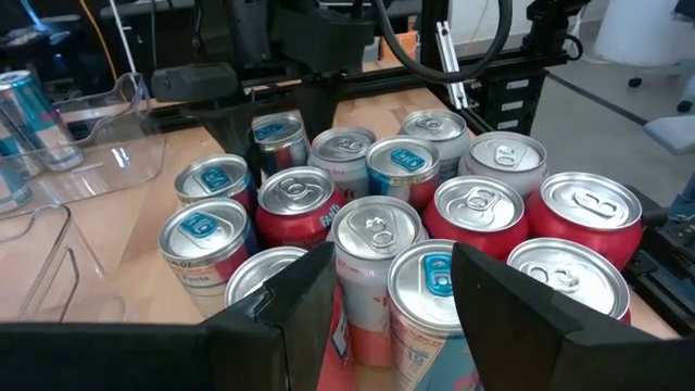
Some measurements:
Input: Report the point-to-point distance between pixel column 441, row 227 and pixel column 496, row 313. Use centimetres.
Output: 14.6
Input: distance from camera to pixel column 196, row 104? Use centimetres.
Output: 24.6
Input: From pixel column 52, row 148, how far is pixel column 325, row 114? Use centimetres.
Output: 35.4
Input: distance from pixel column 493, row 235 to pixel column 369, row 192? Use centimetres.
Output: 9.1
Input: Give me the difference in range between pixel column 52, row 148 and pixel column 441, row 227, the first being farther. Use centimetres.
Output: 20.4
